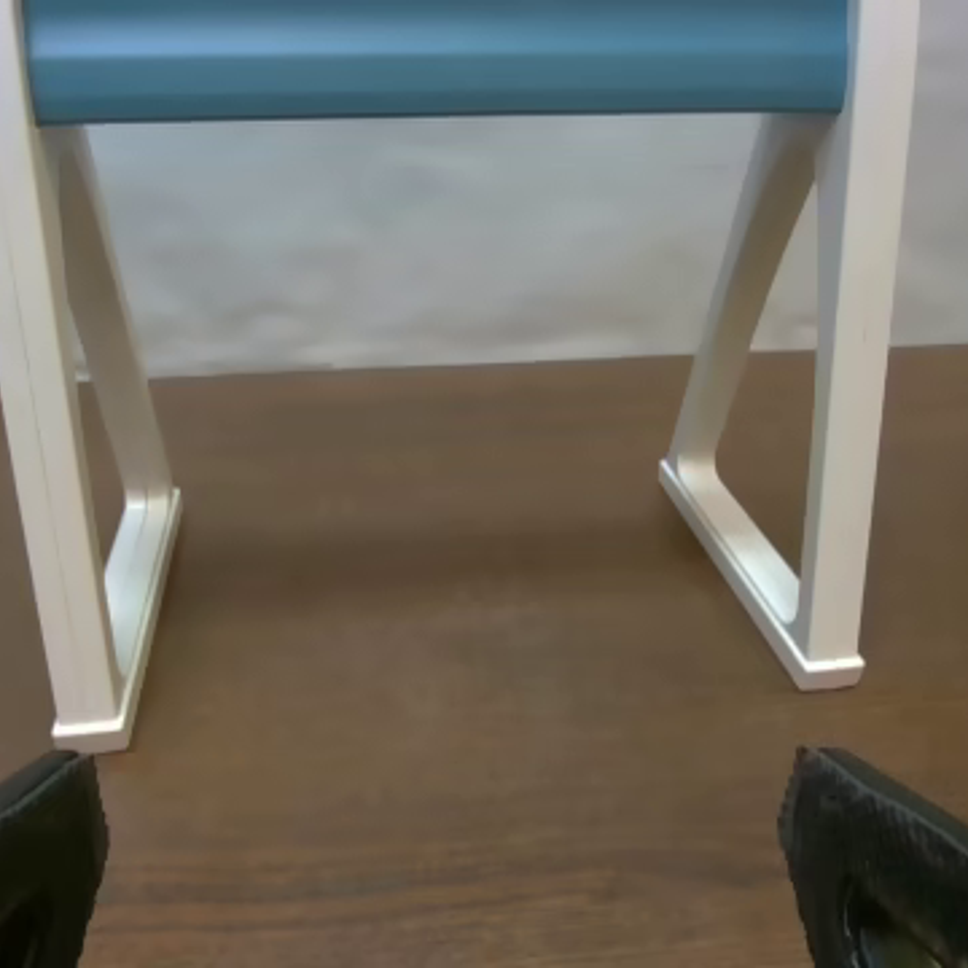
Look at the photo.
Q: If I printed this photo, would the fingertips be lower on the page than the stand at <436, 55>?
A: yes
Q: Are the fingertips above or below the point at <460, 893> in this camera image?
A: above
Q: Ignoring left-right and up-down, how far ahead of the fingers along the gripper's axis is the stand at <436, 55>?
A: 233 mm
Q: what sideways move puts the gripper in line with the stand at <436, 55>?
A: left by 7 mm
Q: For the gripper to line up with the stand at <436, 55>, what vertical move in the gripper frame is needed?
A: up by 63 mm
